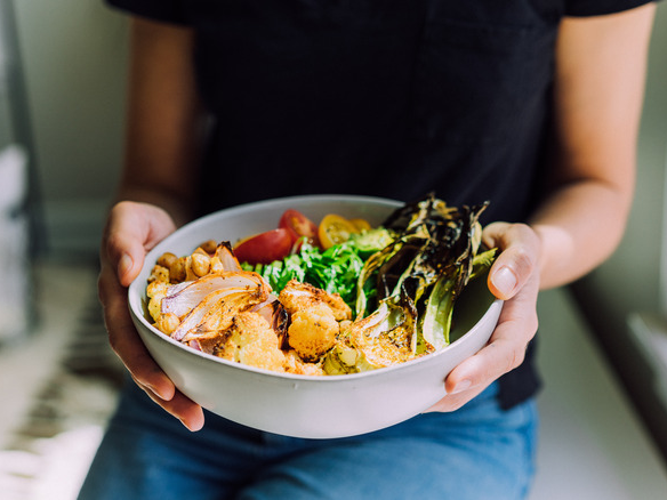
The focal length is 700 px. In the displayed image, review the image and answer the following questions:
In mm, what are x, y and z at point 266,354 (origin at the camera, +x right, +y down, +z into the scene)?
(-47, 74, 498)

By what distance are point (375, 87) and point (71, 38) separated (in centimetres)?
172

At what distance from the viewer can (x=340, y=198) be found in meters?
0.75

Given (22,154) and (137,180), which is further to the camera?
(22,154)

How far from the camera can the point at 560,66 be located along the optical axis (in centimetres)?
84

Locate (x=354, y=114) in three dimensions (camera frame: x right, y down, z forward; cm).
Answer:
(3, -16, 85)

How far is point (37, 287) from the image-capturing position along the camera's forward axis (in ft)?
7.06

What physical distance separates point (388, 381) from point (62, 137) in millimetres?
2142

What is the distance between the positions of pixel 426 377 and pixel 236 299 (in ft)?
0.52

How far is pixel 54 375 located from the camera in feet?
5.59

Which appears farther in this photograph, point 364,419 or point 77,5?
point 77,5

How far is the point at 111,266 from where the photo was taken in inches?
25.9

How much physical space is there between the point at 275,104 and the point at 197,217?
22cm

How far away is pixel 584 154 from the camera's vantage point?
2.83 feet

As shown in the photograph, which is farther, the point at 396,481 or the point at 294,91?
the point at 294,91

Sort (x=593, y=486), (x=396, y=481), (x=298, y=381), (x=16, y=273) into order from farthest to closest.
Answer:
(x=16, y=273) → (x=593, y=486) → (x=396, y=481) → (x=298, y=381)

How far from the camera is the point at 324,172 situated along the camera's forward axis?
2.91 feet

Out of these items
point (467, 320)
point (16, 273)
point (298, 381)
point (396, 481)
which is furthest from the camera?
point (16, 273)

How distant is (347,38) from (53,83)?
5.79ft

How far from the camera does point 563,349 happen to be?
3.65 feet

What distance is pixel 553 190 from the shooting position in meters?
0.90

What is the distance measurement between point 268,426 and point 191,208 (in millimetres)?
544

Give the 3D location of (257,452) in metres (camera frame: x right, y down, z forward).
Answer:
(-0.08, 0.22, 0.77)
